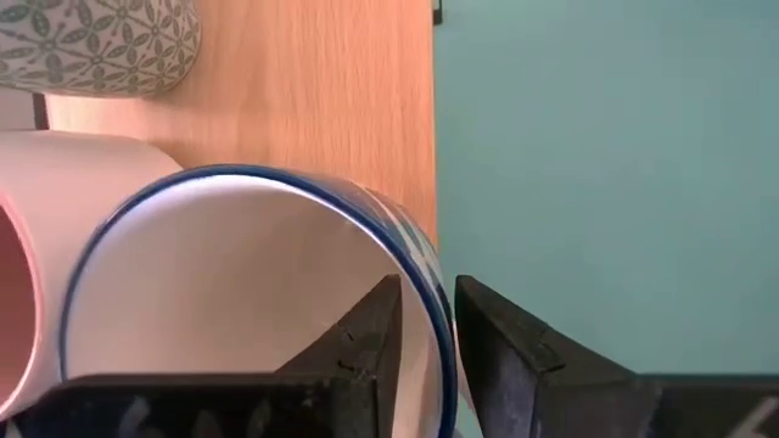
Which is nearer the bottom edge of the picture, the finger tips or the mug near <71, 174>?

The finger tips

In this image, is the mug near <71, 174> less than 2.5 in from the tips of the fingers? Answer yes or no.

No

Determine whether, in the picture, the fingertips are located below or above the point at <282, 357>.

Above

